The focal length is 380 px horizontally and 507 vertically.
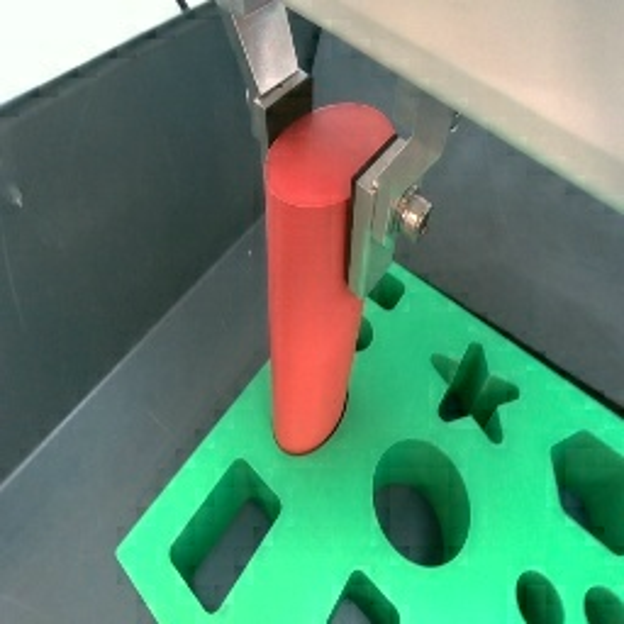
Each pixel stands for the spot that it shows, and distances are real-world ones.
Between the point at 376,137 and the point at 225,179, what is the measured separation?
250 mm

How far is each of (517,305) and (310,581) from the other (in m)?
0.239

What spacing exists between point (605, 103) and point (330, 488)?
18.3 cm

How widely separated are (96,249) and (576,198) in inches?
14.34

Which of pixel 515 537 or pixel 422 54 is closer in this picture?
pixel 422 54

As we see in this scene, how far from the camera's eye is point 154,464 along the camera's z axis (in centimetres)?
26.6

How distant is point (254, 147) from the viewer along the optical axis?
0.371 meters

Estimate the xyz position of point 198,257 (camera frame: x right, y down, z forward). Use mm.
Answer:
(-97, -38, 348)

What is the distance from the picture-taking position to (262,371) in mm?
246

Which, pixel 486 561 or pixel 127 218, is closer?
pixel 486 561

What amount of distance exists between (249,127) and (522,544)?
0.321 meters

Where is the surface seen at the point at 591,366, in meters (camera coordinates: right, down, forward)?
(0.222, 0.032, 0.293)

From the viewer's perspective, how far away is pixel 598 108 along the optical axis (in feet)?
0.196

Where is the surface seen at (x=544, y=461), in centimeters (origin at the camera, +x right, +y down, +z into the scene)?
(13.9, 6.5, 21.9)

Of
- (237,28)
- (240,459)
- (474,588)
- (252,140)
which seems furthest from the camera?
(252,140)

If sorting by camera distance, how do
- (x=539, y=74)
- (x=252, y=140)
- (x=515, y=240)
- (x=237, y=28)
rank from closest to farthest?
(x=539, y=74) < (x=237, y=28) < (x=515, y=240) < (x=252, y=140)

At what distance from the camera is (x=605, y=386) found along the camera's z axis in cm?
28.9

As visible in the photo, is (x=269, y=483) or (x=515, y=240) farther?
(x=515, y=240)

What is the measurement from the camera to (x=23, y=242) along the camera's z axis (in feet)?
0.786

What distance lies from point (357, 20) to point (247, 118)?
0.961 ft

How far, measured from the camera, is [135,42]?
0.268 m

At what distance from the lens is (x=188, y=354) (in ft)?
1.025

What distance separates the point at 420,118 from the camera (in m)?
0.102
